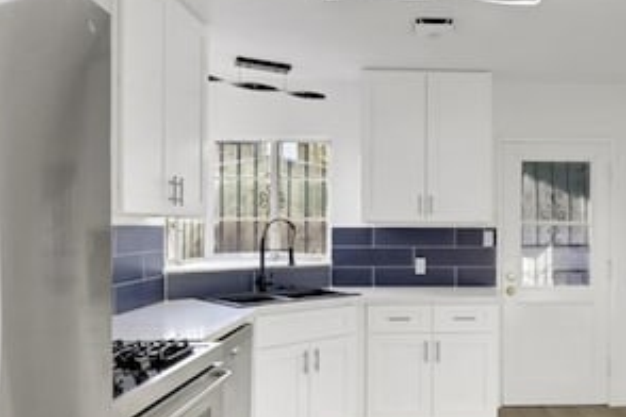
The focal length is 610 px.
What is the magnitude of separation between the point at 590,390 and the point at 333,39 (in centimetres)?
319

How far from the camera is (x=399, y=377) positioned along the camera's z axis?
4.00 meters

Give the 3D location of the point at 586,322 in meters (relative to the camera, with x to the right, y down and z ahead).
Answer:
(2.13, 0.89, 4.40)

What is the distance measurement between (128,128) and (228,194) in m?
2.18

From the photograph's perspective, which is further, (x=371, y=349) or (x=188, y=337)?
(x=371, y=349)

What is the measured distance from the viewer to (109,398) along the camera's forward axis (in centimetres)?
137

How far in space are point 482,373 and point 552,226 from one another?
1.39m

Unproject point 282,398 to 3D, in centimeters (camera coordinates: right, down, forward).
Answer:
(-15, 111, 363)

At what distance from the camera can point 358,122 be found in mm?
4816

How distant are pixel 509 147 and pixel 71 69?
13.0ft

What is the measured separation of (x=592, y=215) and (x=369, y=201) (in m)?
1.78

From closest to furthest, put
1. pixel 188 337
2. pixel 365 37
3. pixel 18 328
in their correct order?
1. pixel 18 328
2. pixel 188 337
3. pixel 365 37

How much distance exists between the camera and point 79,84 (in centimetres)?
124

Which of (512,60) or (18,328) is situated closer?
(18,328)

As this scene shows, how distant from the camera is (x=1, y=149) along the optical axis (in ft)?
3.32

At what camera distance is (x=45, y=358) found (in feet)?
3.63

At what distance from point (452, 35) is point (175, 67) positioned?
1.52 metres

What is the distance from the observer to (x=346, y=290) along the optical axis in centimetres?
455

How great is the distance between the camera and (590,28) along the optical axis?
3.30 meters

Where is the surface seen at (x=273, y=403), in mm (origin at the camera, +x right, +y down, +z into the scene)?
(-199, 1123, 3583)

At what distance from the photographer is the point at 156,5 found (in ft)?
10.2

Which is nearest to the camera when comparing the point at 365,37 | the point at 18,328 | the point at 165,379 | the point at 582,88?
the point at 18,328
